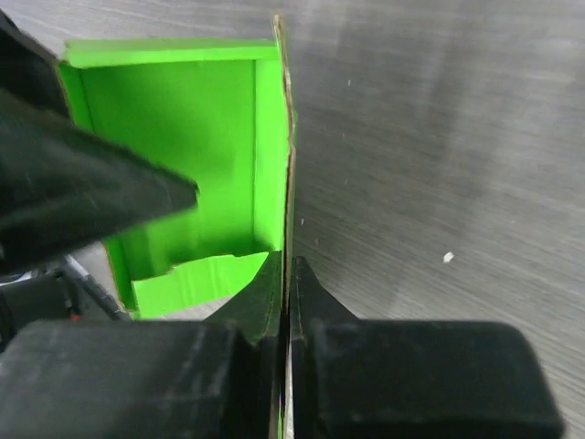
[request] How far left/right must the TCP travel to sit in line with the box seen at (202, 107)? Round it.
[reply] Roughly 4 cm left.
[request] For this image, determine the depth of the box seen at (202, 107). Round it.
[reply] I'd say 15 cm.
